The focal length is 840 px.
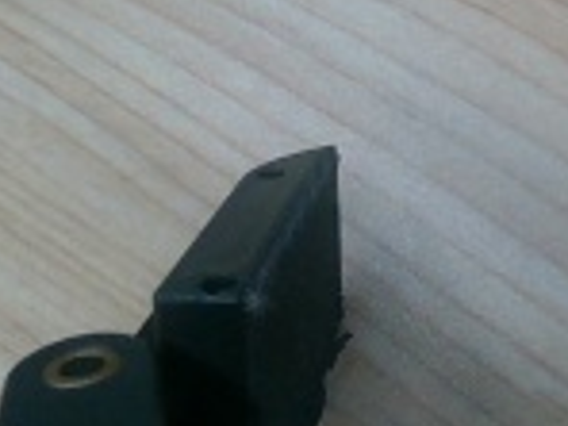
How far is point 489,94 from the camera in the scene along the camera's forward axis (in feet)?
0.40

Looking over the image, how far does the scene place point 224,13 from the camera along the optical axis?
13.8 cm

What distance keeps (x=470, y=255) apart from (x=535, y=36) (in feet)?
0.13

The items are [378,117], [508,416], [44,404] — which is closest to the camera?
[44,404]

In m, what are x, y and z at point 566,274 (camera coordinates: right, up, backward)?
(0.037, -0.008, -0.106)

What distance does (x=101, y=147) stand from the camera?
0.424 feet

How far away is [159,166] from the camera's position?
0.13 metres

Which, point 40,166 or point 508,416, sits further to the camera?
point 40,166

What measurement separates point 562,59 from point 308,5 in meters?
0.04

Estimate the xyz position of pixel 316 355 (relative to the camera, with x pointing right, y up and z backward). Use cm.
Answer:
(0.4, -1.4, -8.4)

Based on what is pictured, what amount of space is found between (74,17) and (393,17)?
2.01 inches

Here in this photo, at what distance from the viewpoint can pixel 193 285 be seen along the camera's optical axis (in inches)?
2.60

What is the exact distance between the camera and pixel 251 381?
6.7cm

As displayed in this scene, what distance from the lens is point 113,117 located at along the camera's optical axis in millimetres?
132

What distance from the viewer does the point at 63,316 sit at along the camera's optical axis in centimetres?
11.7

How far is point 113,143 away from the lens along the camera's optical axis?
0.13 metres

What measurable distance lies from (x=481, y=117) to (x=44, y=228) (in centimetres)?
6.3

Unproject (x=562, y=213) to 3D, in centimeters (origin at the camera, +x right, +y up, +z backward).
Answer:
(3.8, 0.0, -11.0)

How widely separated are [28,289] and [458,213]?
0.06 meters

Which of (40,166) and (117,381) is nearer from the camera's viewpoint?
(117,381)

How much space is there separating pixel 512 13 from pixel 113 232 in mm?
68

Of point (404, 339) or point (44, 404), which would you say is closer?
point (44, 404)

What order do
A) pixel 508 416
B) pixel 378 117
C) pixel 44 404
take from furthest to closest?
pixel 378 117 > pixel 508 416 > pixel 44 404
